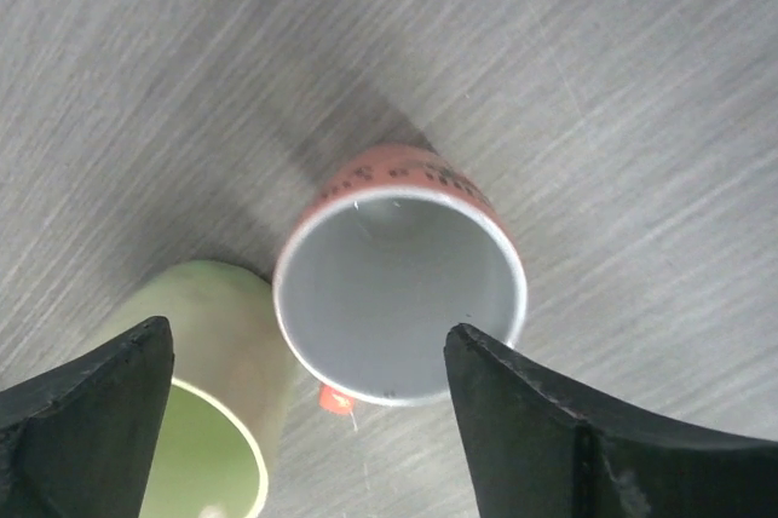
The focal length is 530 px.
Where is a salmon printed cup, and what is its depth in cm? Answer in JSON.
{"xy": [401, 266], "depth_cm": 21.7}
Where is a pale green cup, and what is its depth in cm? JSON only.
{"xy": [232, 378], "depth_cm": 17.9}
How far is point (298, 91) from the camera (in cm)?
20.5
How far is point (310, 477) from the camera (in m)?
0.302
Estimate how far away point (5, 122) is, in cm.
22.8
